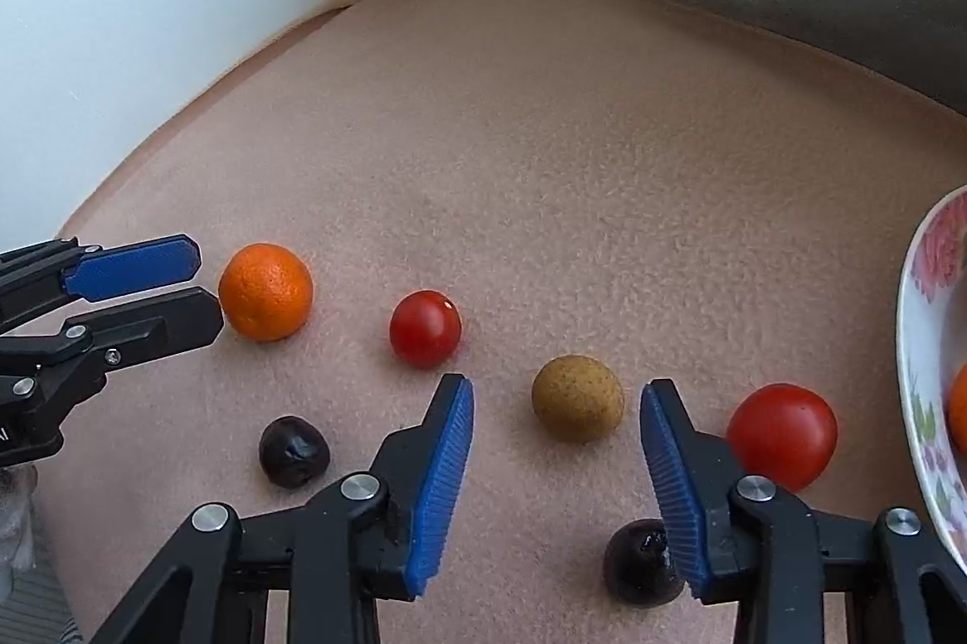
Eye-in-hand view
Measured across, the tan round fruit at (x=577, y=394) comes to 2.6 centimetres.
From the smooth orange at (x=264, y=289) to the tan round fruit at (x=577, y=394) it is 11.3 centimetres.
For the tan round fruit at (x=577, y=394) versus the smooth orange at (x=264, y=289), the deeper object is the smooth orange.
Along the camera's viewing axis, the flowered plate is 13.4 centimetres out.
